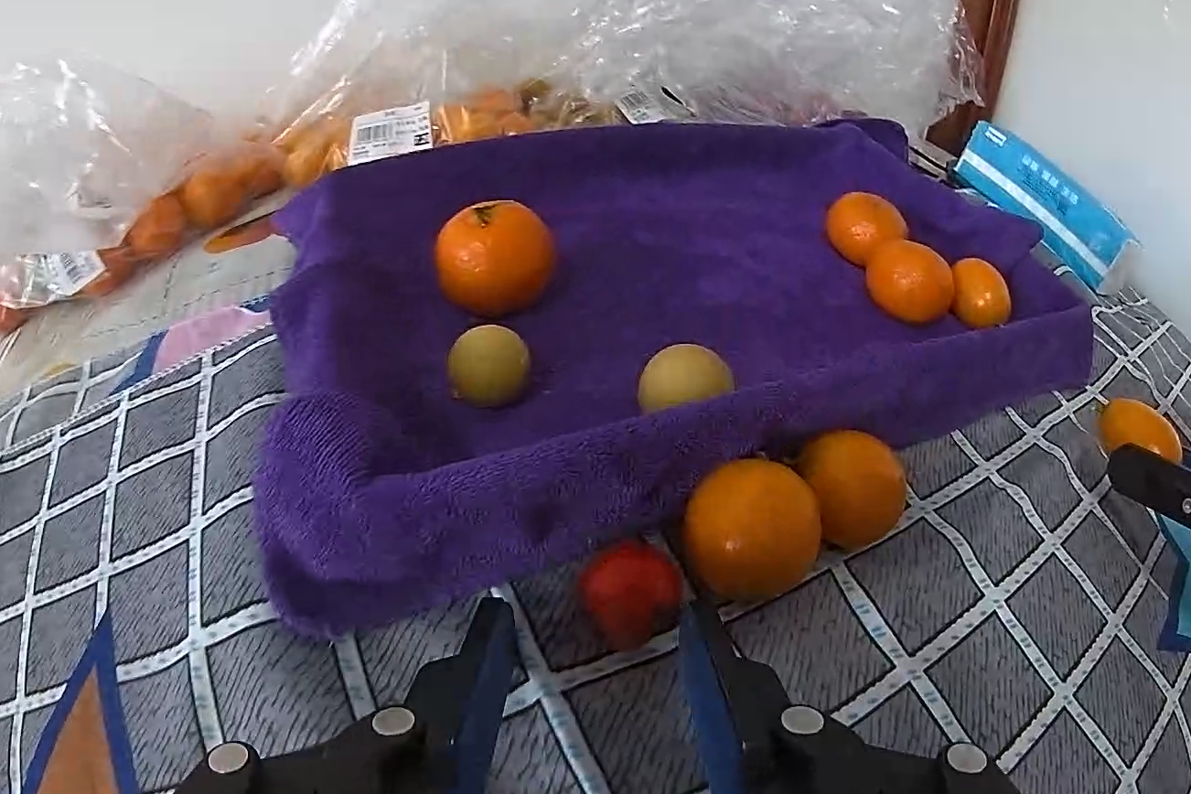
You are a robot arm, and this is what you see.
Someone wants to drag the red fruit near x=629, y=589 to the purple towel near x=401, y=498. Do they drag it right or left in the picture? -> left
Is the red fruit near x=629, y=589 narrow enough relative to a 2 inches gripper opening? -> Yes.
